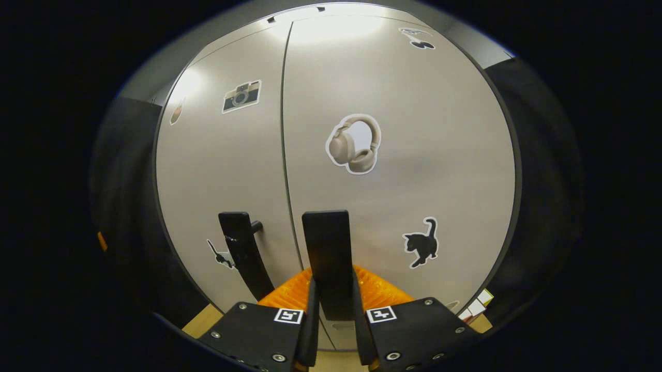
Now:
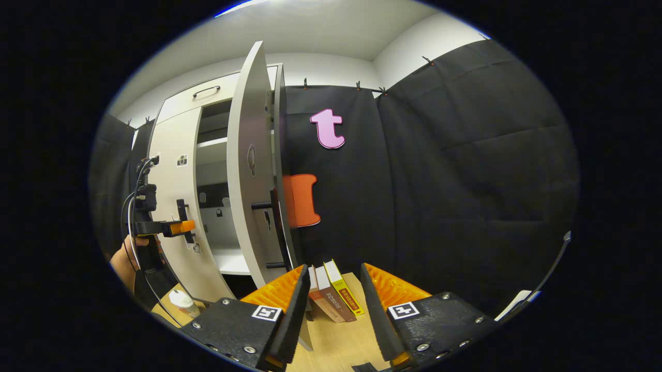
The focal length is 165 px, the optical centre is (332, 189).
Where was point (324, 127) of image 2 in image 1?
hidden
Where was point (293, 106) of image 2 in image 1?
hidden
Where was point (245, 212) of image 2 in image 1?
moved
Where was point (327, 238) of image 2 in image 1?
hidden
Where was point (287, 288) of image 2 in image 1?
on the gripper
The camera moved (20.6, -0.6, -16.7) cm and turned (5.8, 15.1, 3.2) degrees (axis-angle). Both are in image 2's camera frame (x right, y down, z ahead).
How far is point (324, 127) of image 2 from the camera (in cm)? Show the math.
Match in image 1: hidden, so can't triangulate
Depth by eye ≈ 85.1 cm
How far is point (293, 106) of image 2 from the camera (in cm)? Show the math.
Match in image 1: hidden, so can't triangulate
Depth by eye ≈ 83.9 cm
